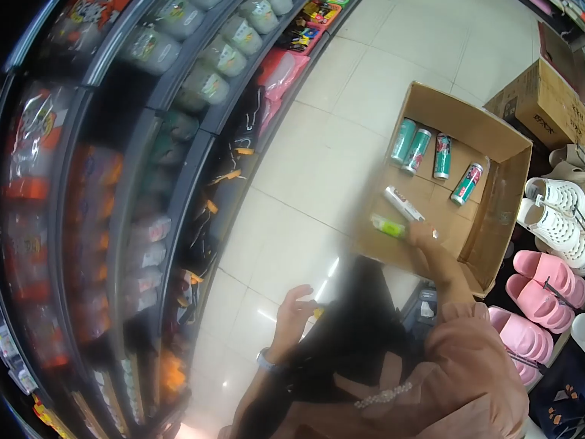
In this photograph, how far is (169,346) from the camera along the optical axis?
1.29 meters

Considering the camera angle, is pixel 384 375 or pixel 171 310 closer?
pixel 384 375

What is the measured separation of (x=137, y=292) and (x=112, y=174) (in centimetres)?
58.1

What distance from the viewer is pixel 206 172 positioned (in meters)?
1.15

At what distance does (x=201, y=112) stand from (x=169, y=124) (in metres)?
0.18

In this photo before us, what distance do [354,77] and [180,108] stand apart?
1.03m

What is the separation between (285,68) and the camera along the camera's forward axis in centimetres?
108.0

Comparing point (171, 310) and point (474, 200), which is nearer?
point (474, 200)

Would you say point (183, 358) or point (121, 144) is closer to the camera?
point (121, 144)

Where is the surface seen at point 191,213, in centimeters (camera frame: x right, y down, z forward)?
(-55.2, -3.4, 119.1)

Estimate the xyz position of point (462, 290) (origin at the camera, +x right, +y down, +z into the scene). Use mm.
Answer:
(267, 111, 287)

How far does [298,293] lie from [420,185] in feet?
1.94

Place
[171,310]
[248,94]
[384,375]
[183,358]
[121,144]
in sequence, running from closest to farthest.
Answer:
1. [384,375]
2. [121,144]
3. [248,94]
4. [171,310]
5. [183,358]

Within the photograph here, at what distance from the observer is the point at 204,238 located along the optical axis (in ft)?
4.33

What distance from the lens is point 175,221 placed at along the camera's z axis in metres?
1.00

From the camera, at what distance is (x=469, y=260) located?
0.61 m

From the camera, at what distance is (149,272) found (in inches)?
37.82

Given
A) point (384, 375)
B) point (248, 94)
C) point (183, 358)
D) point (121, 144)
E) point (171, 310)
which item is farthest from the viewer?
point (183, 358)

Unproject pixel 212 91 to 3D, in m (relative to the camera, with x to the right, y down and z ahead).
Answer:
(-0.340, -0.524, 0.820)

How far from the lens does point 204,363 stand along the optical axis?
5.114 ft

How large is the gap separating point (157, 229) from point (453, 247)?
47.75 inches

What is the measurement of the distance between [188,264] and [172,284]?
0.16 m

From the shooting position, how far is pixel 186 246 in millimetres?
1254
